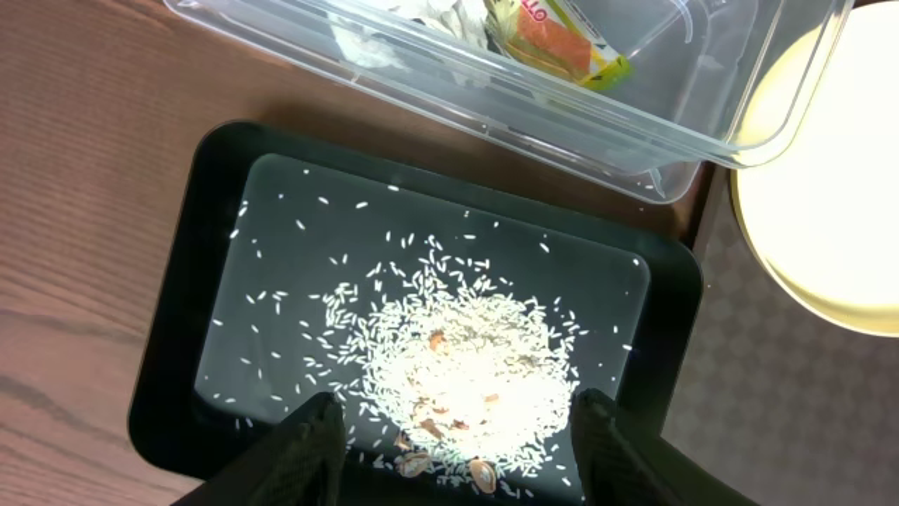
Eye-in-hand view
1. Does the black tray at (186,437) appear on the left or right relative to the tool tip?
left
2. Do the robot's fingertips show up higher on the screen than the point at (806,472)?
yes
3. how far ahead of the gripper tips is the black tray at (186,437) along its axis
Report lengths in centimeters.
11.7 cm
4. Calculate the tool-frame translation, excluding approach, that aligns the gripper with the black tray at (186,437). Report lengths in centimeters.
left 15.4 cm, then down 13.8 cm
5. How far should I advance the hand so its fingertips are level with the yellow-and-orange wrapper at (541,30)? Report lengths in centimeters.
21.0 cm
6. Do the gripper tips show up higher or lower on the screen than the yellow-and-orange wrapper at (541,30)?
lower
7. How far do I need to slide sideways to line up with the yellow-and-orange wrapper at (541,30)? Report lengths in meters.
right 0.050 m
